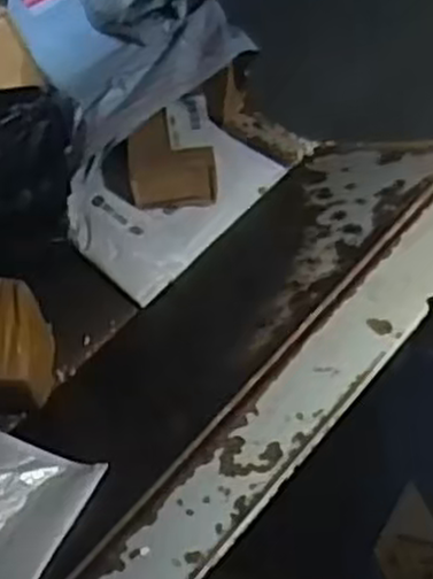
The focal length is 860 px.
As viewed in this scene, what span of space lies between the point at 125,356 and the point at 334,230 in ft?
0.703

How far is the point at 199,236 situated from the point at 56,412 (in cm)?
22.7

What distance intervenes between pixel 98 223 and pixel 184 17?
207 millimetres

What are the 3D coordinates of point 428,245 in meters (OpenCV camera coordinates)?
(0.170, -0.035, 0.713)

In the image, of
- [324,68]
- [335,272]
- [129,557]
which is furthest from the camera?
[324,68]

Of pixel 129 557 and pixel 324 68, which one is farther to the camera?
pixel 324 68

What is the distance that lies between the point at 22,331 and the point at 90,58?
27.0cm

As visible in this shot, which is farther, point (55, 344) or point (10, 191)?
point (55, 344)

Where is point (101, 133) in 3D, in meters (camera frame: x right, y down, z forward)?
(-0.099, -0.133, 0.739)

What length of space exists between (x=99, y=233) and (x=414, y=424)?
1.116 ft

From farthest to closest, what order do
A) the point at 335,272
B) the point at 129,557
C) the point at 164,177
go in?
1. the point at 164,177
2. the point at 335,272
3. the point at 129,557

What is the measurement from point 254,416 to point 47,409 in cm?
21.1

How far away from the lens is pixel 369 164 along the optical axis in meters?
0.837

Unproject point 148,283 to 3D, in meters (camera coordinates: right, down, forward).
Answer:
(-0.064, -0.006, 0.813)

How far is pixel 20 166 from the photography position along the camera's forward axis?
2.177 ft

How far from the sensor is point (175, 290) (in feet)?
2.659

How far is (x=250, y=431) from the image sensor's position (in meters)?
0.618

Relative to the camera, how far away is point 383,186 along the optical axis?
798 mm

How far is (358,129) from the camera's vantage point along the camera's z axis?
1004 millimetres

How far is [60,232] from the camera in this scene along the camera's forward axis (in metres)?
0.719

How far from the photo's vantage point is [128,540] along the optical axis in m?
0.563

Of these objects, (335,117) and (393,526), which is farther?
(335,117)

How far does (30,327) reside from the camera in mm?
660
